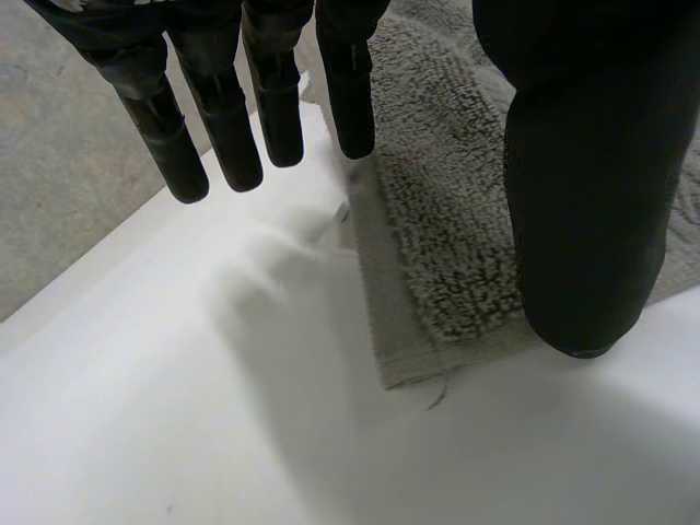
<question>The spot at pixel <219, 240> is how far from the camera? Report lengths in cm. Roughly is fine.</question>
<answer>around 28 cm</answer>
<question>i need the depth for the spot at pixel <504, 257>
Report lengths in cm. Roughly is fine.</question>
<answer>around 13 cm</answer>
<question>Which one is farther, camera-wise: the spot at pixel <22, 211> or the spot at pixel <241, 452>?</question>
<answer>the spot at pixel <22, 211></answer>
